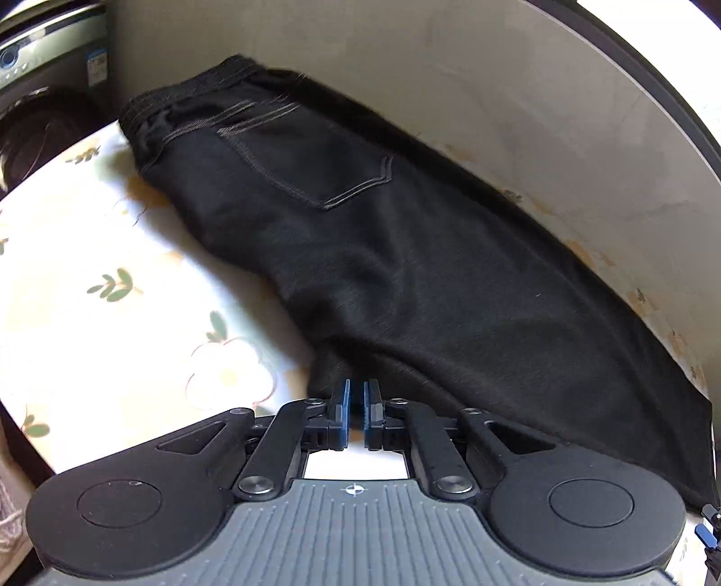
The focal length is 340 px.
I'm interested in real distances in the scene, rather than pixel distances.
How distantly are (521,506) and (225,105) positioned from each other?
0.394 m

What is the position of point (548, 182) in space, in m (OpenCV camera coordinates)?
(0.323, -0.212, 0.492)

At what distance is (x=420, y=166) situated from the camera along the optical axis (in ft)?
1.212

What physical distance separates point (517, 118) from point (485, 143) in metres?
0.077

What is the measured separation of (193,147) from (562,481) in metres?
0.344

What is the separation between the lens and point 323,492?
6.0 centimetres

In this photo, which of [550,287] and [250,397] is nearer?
[250,397]

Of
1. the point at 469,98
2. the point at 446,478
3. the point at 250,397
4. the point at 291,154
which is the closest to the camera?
the point at 446,478

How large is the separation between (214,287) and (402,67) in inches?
18.68

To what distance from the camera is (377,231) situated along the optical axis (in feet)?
0.912

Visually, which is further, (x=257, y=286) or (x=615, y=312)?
(x=615, y=312)

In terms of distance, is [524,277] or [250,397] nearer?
[250,397]

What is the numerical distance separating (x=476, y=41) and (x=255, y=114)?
0.345 metres

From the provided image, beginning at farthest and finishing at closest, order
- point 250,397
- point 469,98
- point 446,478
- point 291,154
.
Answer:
point 469,98 > point 291,154 > point 250,397 > point 446,478

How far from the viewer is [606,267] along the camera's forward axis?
1.628 feet

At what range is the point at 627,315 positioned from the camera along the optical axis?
37.1cm

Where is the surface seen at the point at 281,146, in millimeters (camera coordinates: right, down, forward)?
(-83, -161, 309)

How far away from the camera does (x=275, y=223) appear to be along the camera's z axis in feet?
0.828

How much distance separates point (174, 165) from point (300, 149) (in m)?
0.130

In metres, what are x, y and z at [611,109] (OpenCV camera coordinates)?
(0.373, -0.292, 0.334)

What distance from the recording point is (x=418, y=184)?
14.02 inches

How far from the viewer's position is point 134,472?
0.178 ft

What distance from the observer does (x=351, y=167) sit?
32.7 centimetres
